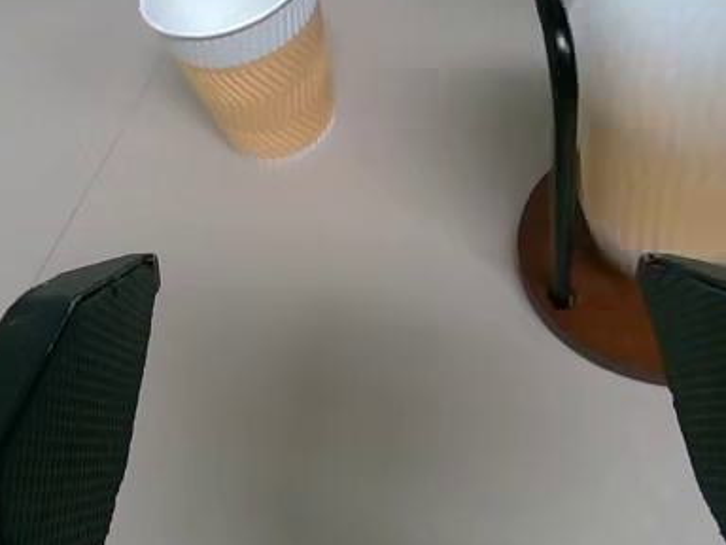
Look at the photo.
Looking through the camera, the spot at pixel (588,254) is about 28.1 centimetres away.
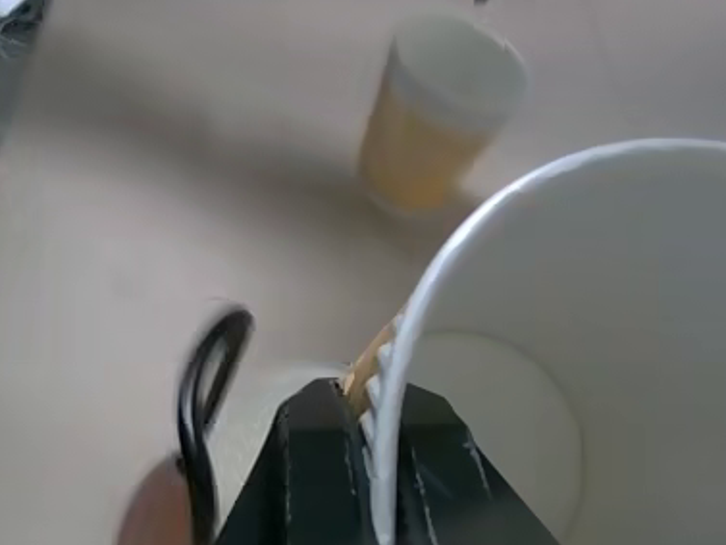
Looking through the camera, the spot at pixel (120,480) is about 29.0 centimetres away.
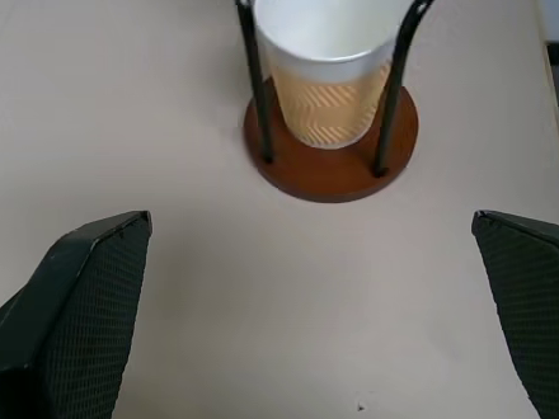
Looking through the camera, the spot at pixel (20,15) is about 38.7 centimetres away.
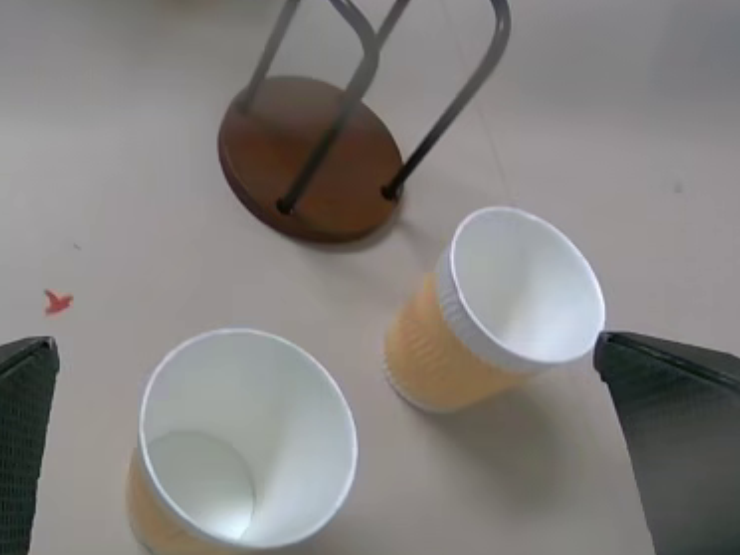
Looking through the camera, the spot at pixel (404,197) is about 44.7 centimetres away.
